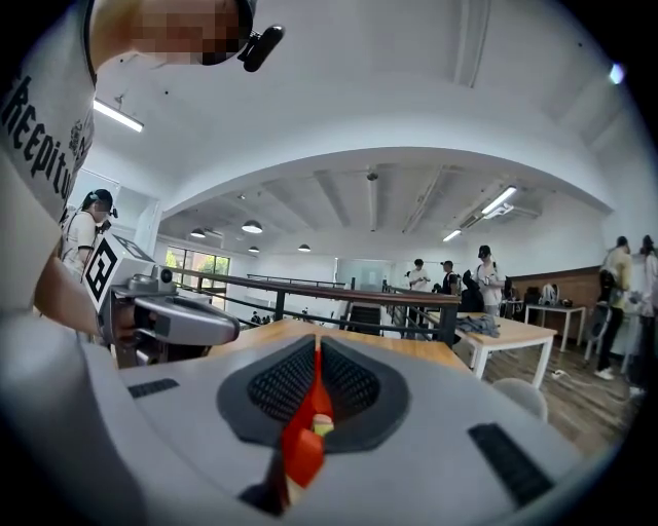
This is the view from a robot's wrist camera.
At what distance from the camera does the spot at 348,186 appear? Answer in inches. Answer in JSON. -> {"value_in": 153}
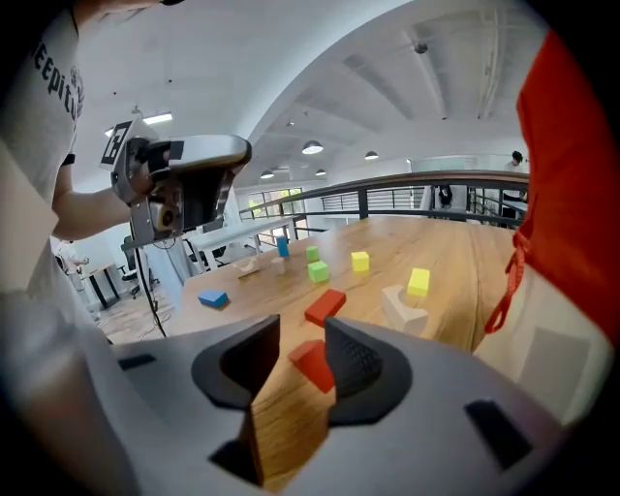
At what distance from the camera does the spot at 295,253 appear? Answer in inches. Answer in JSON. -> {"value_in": 18}
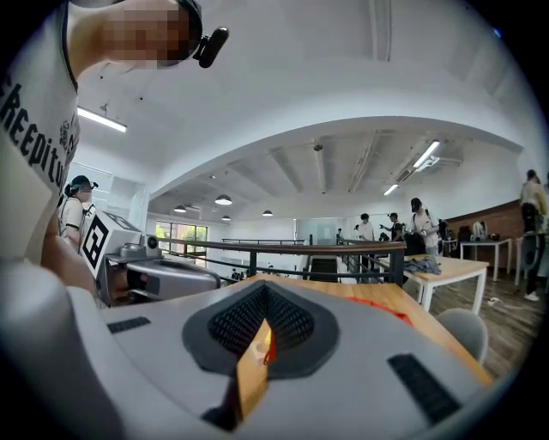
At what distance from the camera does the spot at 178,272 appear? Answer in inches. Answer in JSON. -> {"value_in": 4}
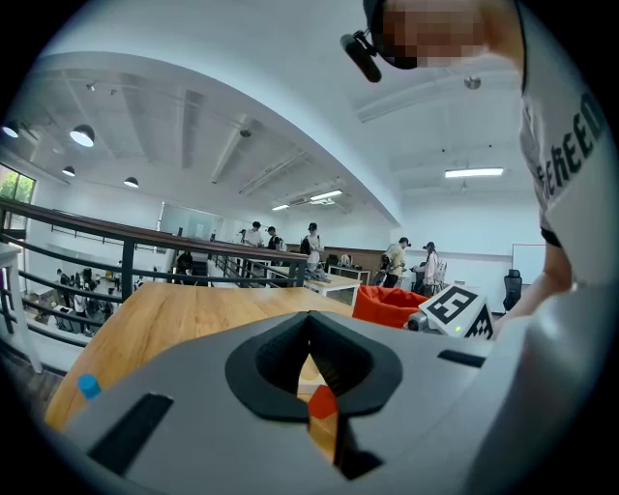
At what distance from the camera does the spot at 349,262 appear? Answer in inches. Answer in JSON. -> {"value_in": 176}
